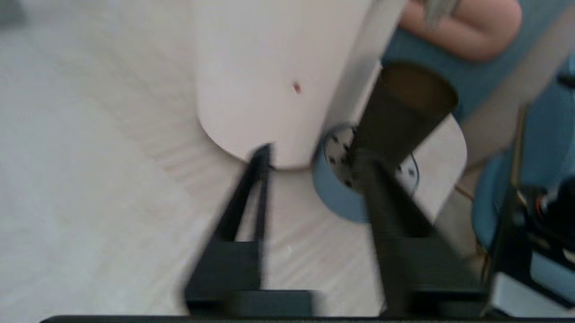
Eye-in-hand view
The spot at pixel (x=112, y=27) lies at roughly 20.8 inches from the camera.
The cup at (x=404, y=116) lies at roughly 10.1 inches from the camera.
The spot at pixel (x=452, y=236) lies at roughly 48.1 inches from the camera.
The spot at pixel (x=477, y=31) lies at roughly 40.4 inches from the camera.
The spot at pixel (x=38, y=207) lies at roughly 11.8 inches from the camera.
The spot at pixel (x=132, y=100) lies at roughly 16.7 inches from the camera.
